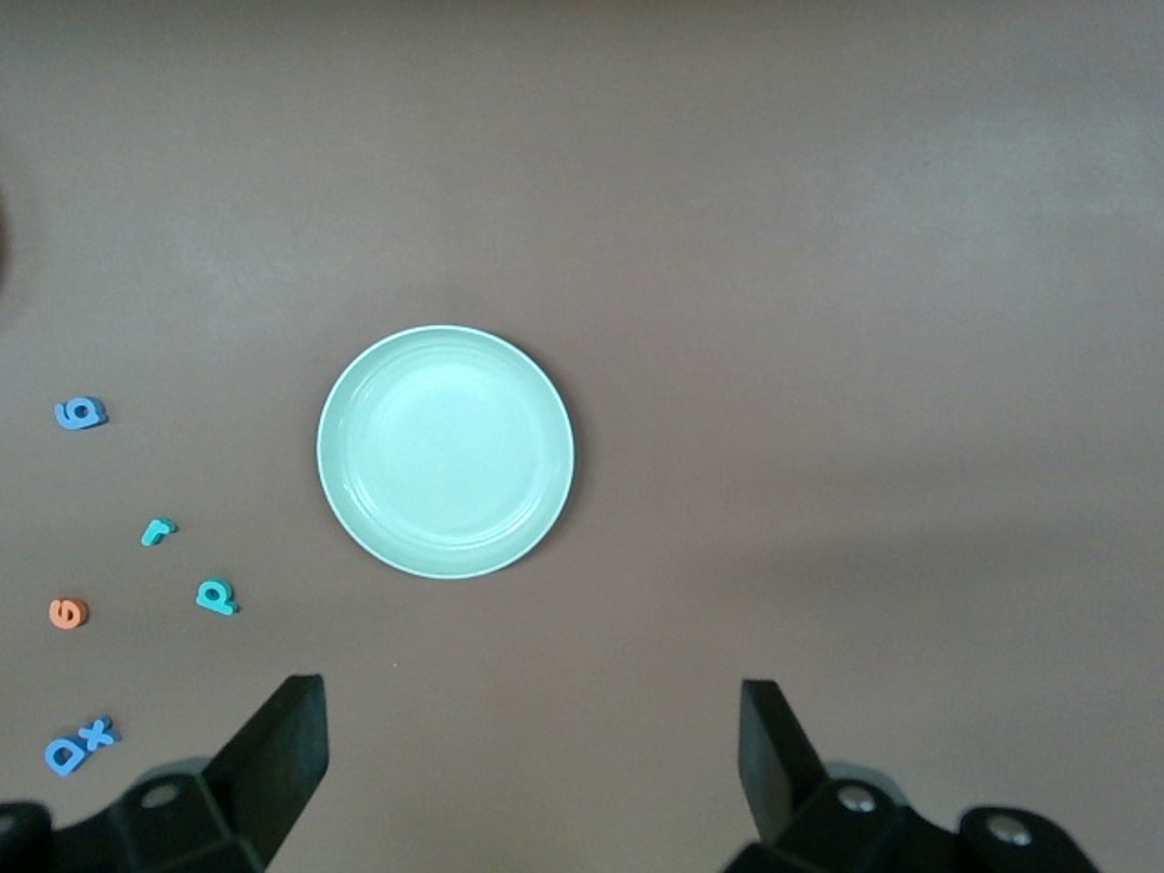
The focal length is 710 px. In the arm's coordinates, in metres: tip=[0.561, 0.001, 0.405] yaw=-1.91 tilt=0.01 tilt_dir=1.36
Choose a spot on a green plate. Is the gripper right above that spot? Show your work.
Green plate: pixel (446, 441)
Where the gripper would land: (575, 454)
Error right in the image ≈ -0.103 m
Error up in the image ≈ 0.011 m
Image right, in the arm's axes = (cos(yaw), sin(yaw)) = (cos(-1.91), sin(-1.91)) = (-0.333, -0.943)
Image up, in the arm's axes = (-sin(yaw), cos(yaw)) = (0.943, -0.333)
Move = error right × image right + error up × image up = -0.103 × (-0.333, -0.943) + 0.011 × (0.943, -0.333) = (0.045, 0.093) m
New position = tip + move = (0.561, 0.001) + (0.045, 0.093) = (0.606, 0.094) m
Distance to move = √(0.045² + 0.093²) = 0.103 m
Lined up (within 0.02 m)? 0.103 ≥ 0.02, so no
